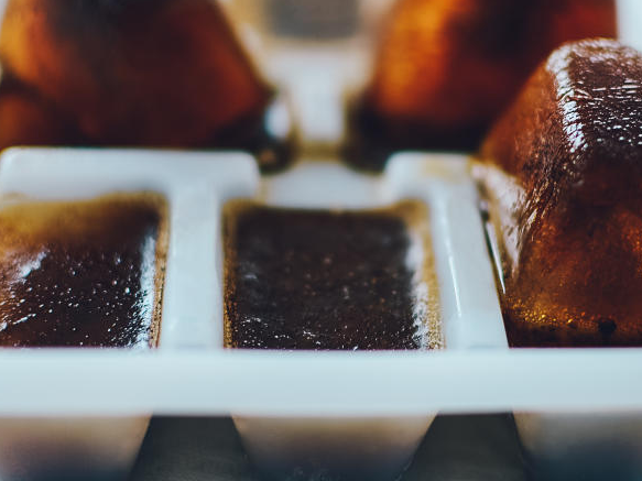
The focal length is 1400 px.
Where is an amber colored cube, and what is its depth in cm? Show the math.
Position in the image: (594, 205)
Opposite edges: (574, 44), (611, 343)
Apparent size = sqrt((611 - 574)**2 + (343 - 44)**2) = 301 px
Actual size ~ 3.5 cm
Depth = focal length * actual size / apparent size = 1400 * 3.5 / 301 = 16.3 cm
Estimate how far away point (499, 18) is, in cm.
19.0
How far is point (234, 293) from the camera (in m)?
0.168
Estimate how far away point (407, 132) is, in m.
0.198
